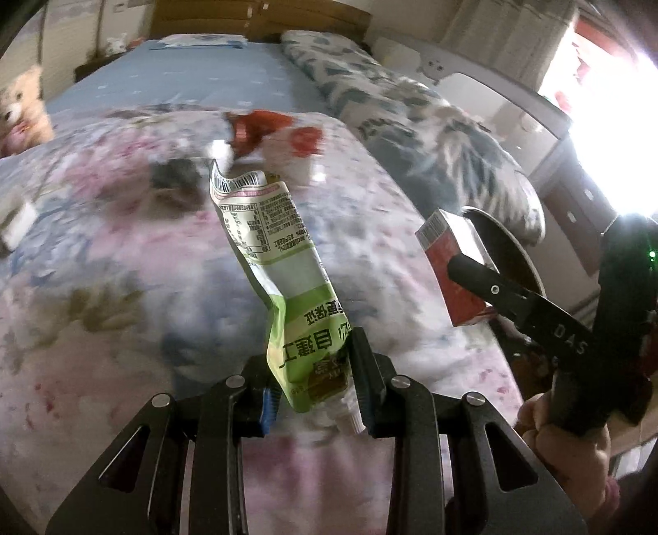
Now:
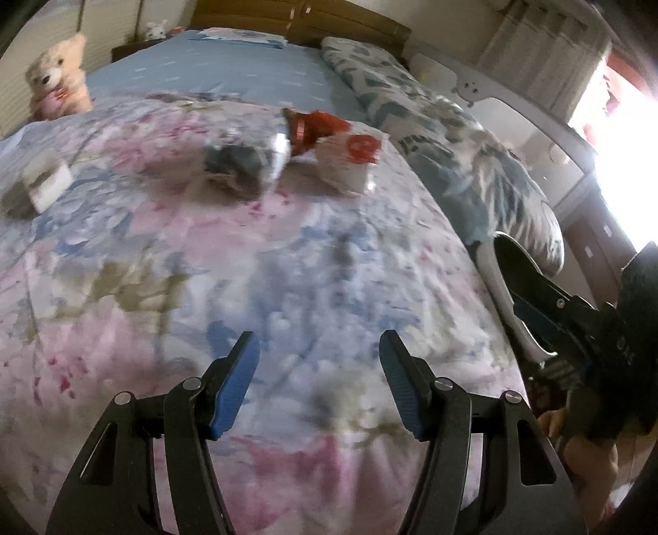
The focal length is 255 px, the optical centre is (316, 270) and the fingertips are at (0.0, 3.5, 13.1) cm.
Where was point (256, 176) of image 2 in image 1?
[196, 187]
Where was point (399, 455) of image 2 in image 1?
[364, 451]
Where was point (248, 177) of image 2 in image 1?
[190, 189]
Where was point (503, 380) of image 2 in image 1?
[481, 361]
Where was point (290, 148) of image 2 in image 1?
[231, 152]
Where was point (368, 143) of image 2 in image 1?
[310, 134]
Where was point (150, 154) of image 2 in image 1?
[106, 177]
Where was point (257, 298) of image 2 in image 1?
[205, 306]
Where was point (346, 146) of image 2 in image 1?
[289, 141]
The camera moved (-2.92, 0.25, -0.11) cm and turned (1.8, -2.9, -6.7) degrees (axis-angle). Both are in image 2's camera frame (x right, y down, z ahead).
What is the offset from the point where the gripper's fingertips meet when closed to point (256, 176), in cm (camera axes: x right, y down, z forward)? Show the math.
In image 1: (196, 187)
Lens distortion: too large to triangulate
Depth ≈ 18.2 cm
Right of the camera ≈ -4.7 cm
Down from the camera ≈ -7.1 cm
Offset = (right, down, depth) - fingertips = (-4.7, -7.1, 18.2) - (0.0, 3.5, 13.1) = (-4.7, -10.6, 5.1) cm
Would the fingertips close on that exact spot? no
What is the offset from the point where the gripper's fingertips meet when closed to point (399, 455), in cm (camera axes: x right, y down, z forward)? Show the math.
In image 1: (364, 451)
Lens distortion: too large to triangulate
Depth ≈ 12.0 cm
Right of the camera ≈ 5.1 cm
Down from the camera ≈ 11.4 cm
Offset = (right, down, depth) - fingertips = (5.1, 11.4, 12.0) - (0.0, 3.5, 13.1) = (5.1, 7.9, -1.1) cm
Would the fingertips close on that exact spot? no
